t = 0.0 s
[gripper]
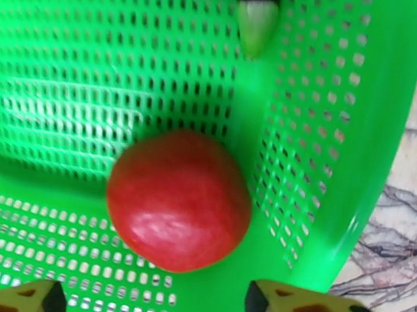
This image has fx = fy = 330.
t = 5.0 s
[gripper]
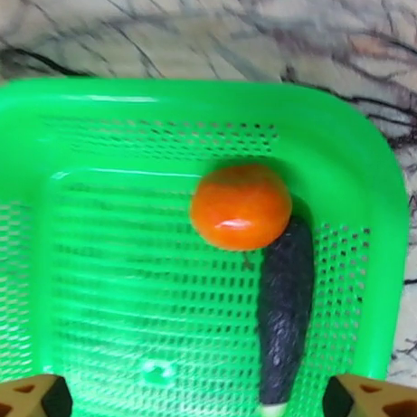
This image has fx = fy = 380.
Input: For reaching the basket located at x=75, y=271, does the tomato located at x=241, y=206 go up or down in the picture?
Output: down
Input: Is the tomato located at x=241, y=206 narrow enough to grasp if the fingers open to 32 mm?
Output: no
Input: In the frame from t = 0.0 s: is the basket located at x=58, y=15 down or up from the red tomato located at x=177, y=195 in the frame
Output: up
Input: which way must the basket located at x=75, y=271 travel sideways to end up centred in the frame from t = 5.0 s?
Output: right
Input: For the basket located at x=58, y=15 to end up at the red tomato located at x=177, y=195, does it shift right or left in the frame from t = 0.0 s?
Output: right
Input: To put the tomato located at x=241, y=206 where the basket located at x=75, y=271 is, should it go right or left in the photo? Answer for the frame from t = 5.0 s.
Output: left
